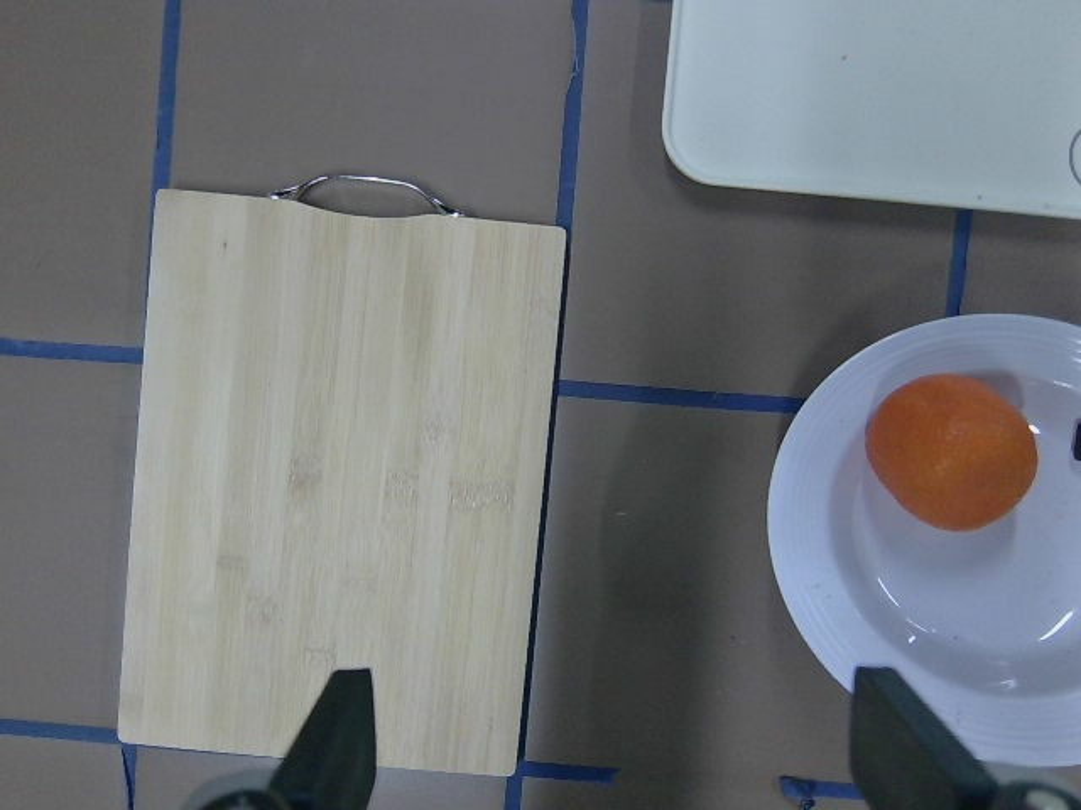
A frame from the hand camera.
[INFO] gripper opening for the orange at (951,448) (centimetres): 9
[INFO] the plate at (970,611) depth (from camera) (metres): 0.49
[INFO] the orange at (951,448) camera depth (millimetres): 421
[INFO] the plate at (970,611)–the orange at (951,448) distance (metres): 0.13
